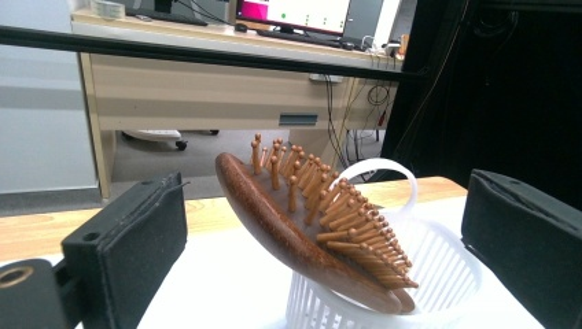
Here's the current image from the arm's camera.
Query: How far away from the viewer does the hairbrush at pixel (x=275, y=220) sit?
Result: 10.2 centimetres
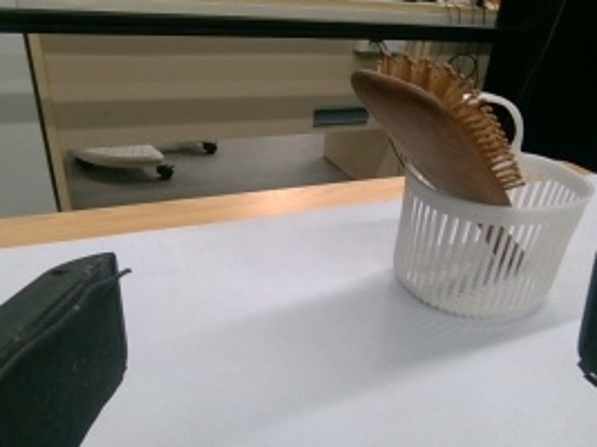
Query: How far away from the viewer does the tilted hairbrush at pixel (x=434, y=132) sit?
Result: 25.9 centimetres
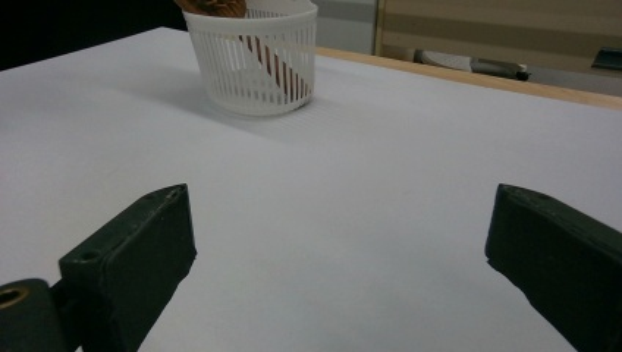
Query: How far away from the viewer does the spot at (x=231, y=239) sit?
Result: 20.6 centimetres
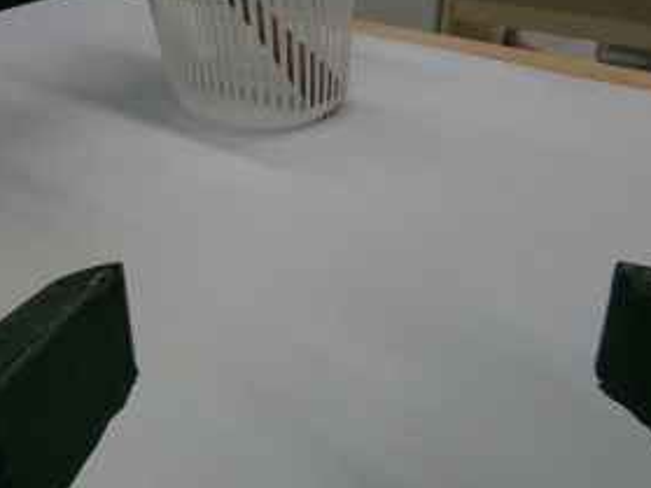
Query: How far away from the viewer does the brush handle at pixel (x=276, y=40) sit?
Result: 28.3 centimetres
